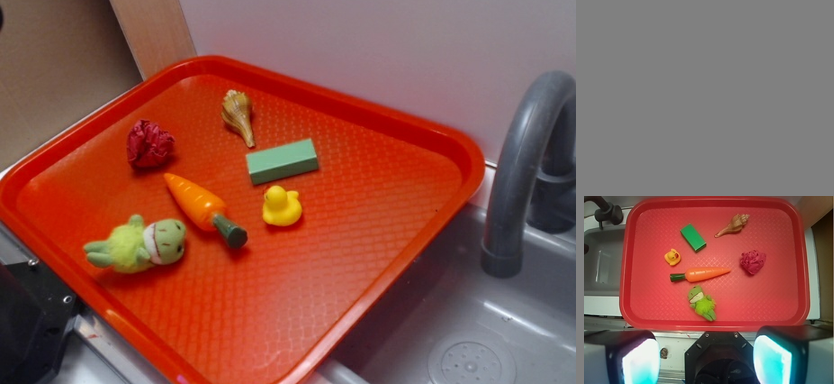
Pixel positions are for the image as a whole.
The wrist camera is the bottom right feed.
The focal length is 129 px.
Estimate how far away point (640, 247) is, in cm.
30.3
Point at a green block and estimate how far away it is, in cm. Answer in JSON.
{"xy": [693, 237], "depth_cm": 29.0}
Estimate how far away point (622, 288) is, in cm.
28.0
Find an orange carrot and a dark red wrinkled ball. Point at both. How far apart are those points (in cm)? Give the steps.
Orange carrot: pixel (701, 274), depth ≈ 27.5 cm
Dark red wrinkled ball: pixel (753, 261), depth ≈ 26.5 cm
Difference in the image plane ≈ 11.2 cm
Depth difference = 27.5 - 26.5 = 1.0 cm
Straight-line distance = √(difference in the image plane² + depth difference²) = √(11.2² + 1.0²) = 11.2 cm
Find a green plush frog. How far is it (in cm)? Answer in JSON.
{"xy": [701, 303], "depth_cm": 25.5}
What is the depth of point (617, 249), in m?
0.324
